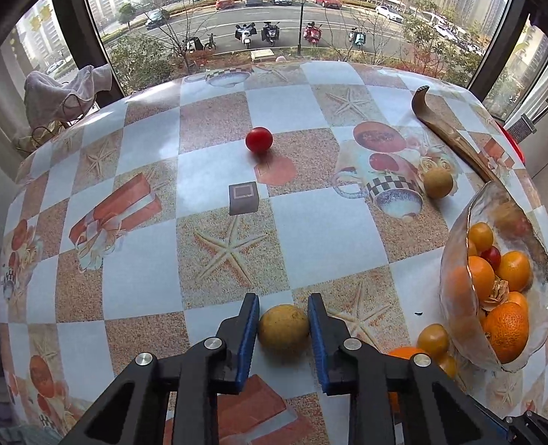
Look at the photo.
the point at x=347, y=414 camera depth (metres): 0.09
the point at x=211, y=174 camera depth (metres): 0.17
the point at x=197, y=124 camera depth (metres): 0.19
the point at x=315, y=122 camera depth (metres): 0.19
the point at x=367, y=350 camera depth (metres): 0.07
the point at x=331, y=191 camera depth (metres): 0.16
